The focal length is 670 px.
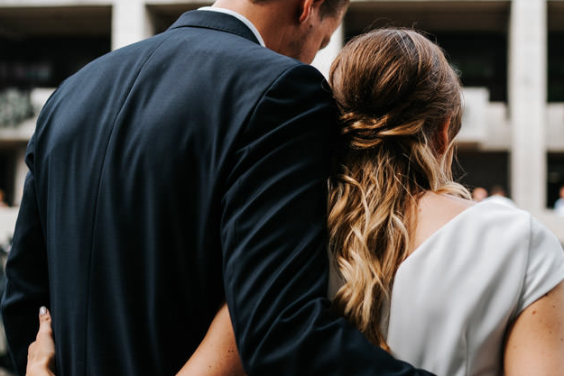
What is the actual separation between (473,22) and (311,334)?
79.5 ft

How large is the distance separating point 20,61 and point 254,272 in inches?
1123

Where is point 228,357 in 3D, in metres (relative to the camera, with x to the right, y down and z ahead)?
(-0.10, 0.32, 1.27)

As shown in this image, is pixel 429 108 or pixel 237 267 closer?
pixel 237 267

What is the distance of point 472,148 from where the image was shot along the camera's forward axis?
22409mm

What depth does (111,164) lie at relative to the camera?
139 centimetres

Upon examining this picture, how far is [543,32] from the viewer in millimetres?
20924

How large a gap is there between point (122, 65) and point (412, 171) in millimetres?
660

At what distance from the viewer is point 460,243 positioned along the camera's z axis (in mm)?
1228

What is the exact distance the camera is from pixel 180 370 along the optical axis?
1300 millimetres

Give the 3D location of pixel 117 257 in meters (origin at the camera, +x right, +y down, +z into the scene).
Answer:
(-0.33, 0.14, 1.37)

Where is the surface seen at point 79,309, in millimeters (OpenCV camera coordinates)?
(-414, 251, 1418)

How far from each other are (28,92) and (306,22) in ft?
80.4

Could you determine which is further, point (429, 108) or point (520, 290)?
point (429, 108)

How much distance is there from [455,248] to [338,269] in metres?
0.24

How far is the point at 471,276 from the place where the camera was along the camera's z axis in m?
1.20

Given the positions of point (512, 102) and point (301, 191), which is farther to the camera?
point (512, 102)

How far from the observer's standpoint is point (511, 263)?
46.6 inches

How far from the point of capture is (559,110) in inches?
857

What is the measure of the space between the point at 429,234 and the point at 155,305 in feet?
1.81

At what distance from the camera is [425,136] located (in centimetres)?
141

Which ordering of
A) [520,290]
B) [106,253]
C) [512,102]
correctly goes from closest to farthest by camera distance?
[520,290] < [106,253] < [512,102]

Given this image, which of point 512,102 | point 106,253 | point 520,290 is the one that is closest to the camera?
point 520,290
